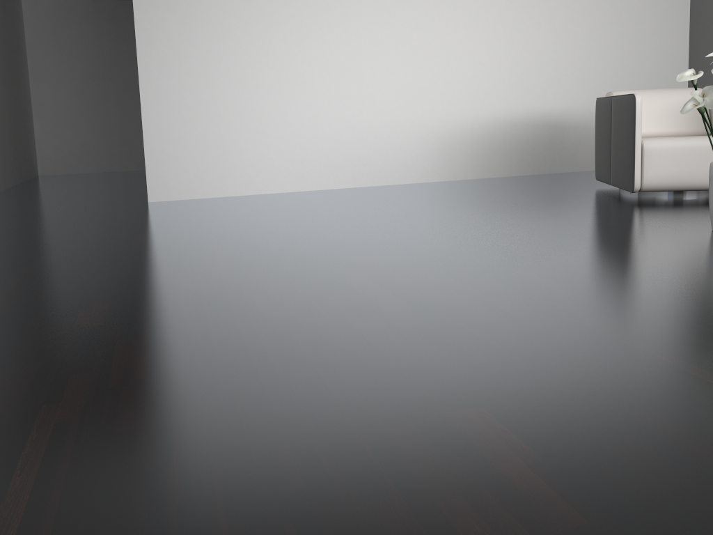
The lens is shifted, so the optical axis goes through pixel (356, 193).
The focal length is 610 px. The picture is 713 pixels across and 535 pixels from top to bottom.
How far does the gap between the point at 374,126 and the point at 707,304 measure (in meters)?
3.64

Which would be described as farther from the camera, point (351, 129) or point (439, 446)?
point (351, 129)

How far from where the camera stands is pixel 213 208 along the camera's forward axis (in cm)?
417

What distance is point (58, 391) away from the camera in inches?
51.7

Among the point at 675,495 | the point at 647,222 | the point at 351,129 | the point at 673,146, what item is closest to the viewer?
the point at 675,495

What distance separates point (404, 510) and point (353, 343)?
67cm

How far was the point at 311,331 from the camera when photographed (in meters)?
1.64

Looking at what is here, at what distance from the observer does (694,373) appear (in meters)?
1.29

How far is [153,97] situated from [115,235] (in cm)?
168

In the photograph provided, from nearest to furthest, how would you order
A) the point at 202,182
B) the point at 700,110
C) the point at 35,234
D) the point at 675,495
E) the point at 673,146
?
the point at 675,495 → the point at 700,110 → the point at 35,234 → the point at 673,146 → the point at 202,182

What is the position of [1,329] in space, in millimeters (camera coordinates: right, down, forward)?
(-1016, 386, 1752)

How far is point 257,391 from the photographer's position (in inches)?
50.4

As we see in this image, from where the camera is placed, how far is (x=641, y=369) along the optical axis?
51.9 inches

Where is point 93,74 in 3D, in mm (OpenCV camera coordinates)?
(-3476, -1582, 8107)

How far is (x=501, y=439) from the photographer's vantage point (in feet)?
3.45

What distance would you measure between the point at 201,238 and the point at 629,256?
6.41ft

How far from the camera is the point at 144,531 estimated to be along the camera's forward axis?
33.4 inches

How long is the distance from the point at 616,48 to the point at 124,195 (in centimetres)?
472

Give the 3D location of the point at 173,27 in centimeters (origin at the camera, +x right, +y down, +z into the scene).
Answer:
(-138, -125, 460)

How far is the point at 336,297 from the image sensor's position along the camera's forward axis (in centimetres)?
195

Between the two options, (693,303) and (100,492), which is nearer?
(100,492)

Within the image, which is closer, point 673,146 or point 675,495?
point 675,495

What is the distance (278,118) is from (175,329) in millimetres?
3363
